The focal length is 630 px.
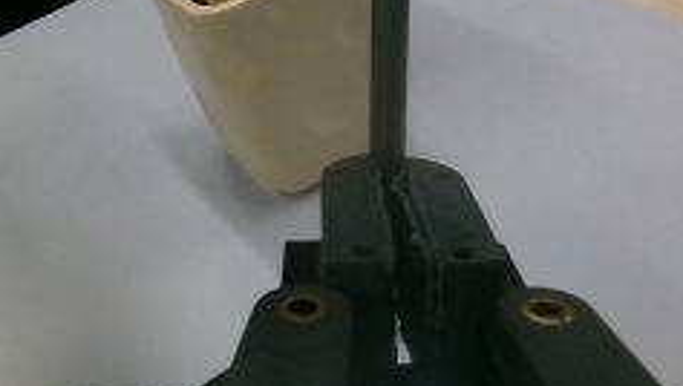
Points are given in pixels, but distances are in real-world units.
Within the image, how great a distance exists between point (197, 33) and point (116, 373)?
0.14m

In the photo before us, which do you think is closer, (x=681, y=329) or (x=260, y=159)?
(x=681, y=329)

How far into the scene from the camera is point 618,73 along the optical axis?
1.032 ft

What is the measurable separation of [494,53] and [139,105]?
0.22 m

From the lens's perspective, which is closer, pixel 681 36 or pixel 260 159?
pixel 260 159

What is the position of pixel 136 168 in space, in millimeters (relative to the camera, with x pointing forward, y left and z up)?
(350, 115, 14)

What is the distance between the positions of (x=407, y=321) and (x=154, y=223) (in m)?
0.25

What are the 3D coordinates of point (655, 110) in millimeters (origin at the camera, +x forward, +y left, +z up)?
(292, -146, 38)

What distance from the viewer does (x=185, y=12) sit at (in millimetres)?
231

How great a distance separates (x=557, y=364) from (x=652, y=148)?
247 millimetres

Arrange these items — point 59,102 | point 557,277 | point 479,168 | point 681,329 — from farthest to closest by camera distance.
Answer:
point 59,102
point 479,168
point 557,277
point 681,329

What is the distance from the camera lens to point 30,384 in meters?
0.27

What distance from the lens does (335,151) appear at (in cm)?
29.5

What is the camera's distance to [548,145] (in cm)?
29.3

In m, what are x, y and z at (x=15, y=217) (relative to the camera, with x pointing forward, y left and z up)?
(0.344, 0.181, -0.013)

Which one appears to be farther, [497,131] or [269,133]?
[497,131]

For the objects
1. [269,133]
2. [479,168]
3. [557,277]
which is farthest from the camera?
[479,168]

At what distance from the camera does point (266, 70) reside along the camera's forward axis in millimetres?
249

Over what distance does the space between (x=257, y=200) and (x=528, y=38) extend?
0.578 feet

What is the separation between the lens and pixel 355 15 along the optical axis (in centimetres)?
25.5

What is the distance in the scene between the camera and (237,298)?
273mm

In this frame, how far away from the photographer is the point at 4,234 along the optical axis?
13.23 inches
